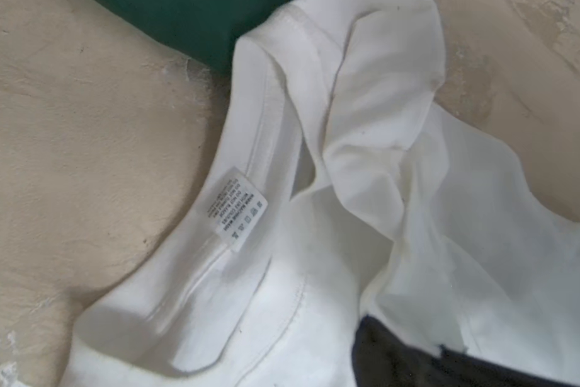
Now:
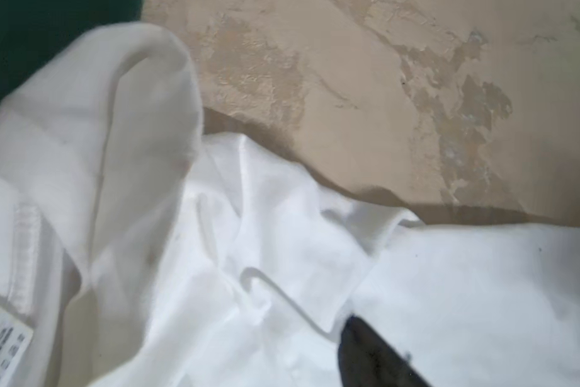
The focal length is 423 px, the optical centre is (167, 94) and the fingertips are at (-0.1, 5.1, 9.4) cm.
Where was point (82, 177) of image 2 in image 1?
[322, 88]
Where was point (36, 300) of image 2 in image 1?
[269, 181]
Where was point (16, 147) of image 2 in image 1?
[289, 42]
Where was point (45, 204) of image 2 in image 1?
[298, 98]
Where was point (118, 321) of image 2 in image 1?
[354, 201]
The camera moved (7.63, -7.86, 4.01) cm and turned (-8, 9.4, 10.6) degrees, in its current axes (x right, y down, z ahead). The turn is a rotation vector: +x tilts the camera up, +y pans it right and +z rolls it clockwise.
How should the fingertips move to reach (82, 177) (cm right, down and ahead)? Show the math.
In image 1: (322, 88)
Lens distortion: small
Corrected for the turn = (322, 88) rotated by (8, -9.4, -10.6) degrees = (240, 9)
Shift in y = 9 - 177 = -168 px
Pixels from centre = 9 - 94 = -85 px
Depth = (focal length * move down - pixels from centre * move ahead) / shift = (423 * (-7.86) - (-85) * 4.01) / (-168) = (-3324.78 - (-340.85)) / (-168) = -2983.93 / (-168) = 17.8 cm
Right of the camera ~ -3.6 cm
Down from the camera ~ 3.2 cm
Offset = (right, down, depth) - fingertips = (-3.6, 3.2, 17.8) - (-0.1, 5.1, 9.4) = (-3.5, -1.9, 8.4) cm
Is that point where the fingertips would close? no
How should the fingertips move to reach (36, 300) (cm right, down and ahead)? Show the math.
In image 1: (269, 181)
Lens distortion: small
Corrected for the turn = (269, 181) rotated by (8, -9.4, -10.6) degrees = (205, 106)
Shift in y = 106 - 300 = -194 px
Pixels from centre = 106 - 94 = 12 px
Depth = (focal length * move down - pixels from centre * move ahead) / shift = (423 * (-7.86) - 12 * 4.01) / (-194) = (-3324.78 - 48.12) / (-194) = -3372.9 / (-194) = 17.4 cm
Right of the camera ~ -5.4 cm
Down from the camera ~ 7.9 cm
Offset = (right, down, depth) - fingertips = (-5.4, 7.9, 17.4) - (-0.1, 5.1, 9.4) = (-5.3, 2.8, 8.0) cm
Is that point where the fingertips would close? no
